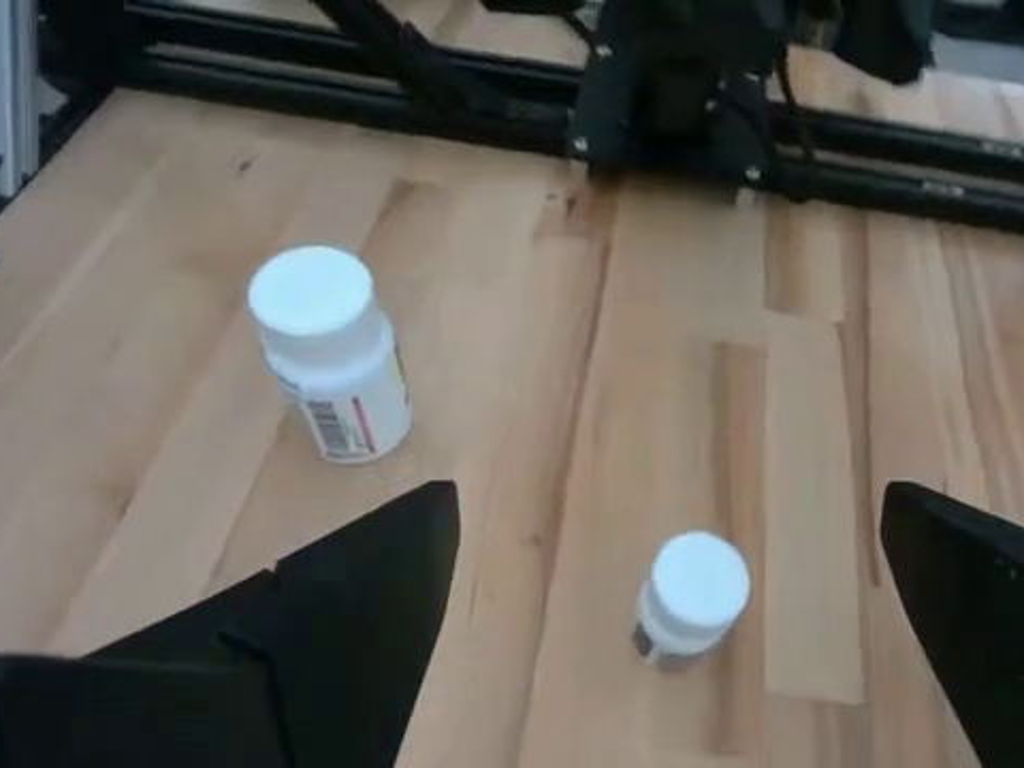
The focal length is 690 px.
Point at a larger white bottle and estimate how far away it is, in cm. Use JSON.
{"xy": [331, 353], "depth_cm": 25.4}
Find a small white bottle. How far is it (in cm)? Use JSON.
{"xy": [688, 598], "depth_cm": 22.8}
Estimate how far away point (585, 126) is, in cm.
42.3
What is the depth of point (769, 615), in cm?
29.5
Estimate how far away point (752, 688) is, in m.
0.277
